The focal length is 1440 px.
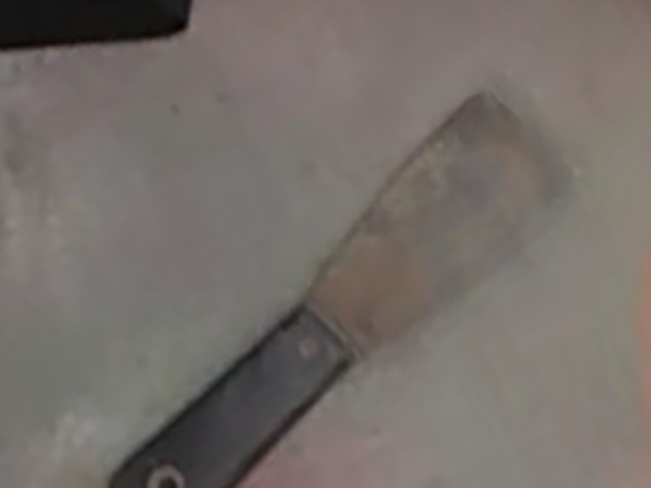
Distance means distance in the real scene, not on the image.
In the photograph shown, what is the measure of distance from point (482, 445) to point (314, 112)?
0.446 feet

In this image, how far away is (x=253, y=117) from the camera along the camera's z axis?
0.536 metres

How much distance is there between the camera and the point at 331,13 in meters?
0.537

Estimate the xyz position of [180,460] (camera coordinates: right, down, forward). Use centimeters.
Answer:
(-4.9, 7.4, 50.4)

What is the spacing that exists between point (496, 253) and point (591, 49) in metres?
0.084

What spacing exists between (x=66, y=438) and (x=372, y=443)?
10.8cm

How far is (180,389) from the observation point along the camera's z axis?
0.522m

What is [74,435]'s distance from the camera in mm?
523

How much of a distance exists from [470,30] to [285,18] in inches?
2.72

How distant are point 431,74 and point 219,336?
0.402ft

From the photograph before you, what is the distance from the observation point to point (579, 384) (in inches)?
19.93

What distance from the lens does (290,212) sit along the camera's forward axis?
52.7 cm

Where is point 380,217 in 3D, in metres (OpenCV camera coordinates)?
(0.020, -0.010, 0.517)

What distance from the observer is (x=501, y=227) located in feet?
1.683

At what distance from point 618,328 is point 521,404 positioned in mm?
44

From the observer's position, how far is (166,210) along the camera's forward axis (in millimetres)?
534

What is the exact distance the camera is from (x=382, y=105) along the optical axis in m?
0.529

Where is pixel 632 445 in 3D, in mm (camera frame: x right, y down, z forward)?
(108, 71, 499)
